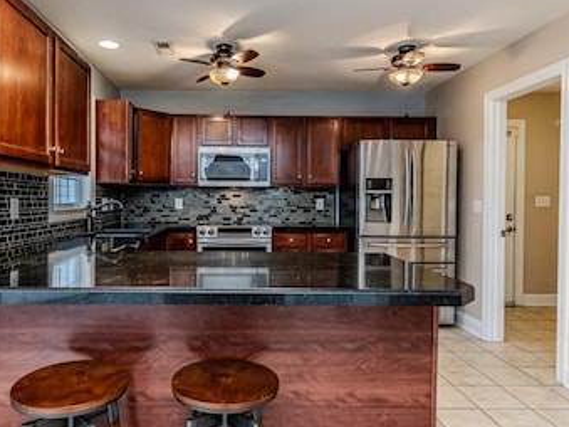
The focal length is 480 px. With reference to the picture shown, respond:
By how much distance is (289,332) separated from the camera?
5.67 feet

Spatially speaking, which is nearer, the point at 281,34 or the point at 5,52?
the point at 5,52

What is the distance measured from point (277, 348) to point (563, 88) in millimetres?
2660

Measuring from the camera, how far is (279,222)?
17.7ft

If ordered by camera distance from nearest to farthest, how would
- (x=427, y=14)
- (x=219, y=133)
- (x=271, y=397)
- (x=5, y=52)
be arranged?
(x=271, y=397) < (x=5, y=52) < (x=427, y=14) < (x=219, y=133)

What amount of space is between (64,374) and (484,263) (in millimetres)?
3536

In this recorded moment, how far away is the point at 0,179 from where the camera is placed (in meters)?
2.42

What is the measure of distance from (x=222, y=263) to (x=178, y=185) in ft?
10.3

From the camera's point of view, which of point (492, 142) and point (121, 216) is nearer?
point (492, 142)

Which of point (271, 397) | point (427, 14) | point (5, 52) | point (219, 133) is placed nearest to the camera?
point (271, 397)

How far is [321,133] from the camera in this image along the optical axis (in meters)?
5.08

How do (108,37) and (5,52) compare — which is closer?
(5,52)

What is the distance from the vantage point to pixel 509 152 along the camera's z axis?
5.51 metres

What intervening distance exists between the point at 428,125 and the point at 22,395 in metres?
4.61

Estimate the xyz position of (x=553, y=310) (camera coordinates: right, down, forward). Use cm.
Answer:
(283, 102, 548)

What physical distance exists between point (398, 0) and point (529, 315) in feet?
12.3

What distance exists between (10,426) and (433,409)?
1.51 meters

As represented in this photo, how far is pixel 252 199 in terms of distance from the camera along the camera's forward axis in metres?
5.36

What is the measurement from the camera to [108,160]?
13.3 feet

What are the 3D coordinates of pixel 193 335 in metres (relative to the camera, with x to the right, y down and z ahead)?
(-0.33, 0.43, 1.69)

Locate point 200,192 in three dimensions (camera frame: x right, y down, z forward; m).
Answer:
(-0.94, -0.23, 5.24)

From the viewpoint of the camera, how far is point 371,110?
535 cm

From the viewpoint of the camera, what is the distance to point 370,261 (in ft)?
6.92
